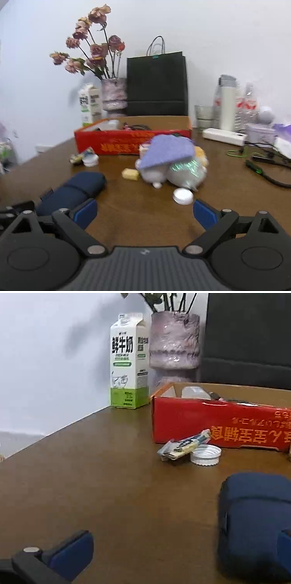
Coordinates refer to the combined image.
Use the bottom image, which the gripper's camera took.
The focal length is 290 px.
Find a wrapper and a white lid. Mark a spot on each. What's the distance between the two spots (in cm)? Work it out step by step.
Wrapper: at (185, 444), depth ≈ 36.3 cm
White lid: at (206, 456), depth ≈ 36.0 cm
Difference across the image ≈ 3.0 cm
Depth difference = 36.3 − 36.0 = 0.3 cm
Straight-line distance = √(difference across the image² + depth difference²) = √(3.0² + 0.3²) = 3.0 cm
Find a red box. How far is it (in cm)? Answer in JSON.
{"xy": [227, 427], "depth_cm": 41.8}
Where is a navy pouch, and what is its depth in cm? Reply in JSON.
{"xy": [260, 516], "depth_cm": 20.2}
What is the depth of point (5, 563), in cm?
8.1
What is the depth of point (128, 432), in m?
0.496
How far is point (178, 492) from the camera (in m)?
0.299
